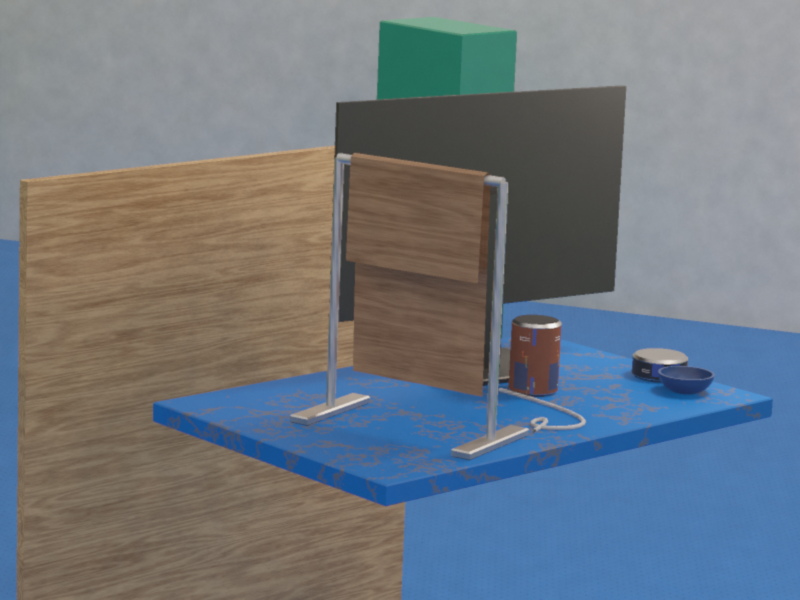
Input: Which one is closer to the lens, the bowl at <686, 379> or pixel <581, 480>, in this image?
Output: bowl at <686, 379>
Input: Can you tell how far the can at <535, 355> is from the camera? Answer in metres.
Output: 3.92
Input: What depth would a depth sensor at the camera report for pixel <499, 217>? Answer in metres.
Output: 3.59
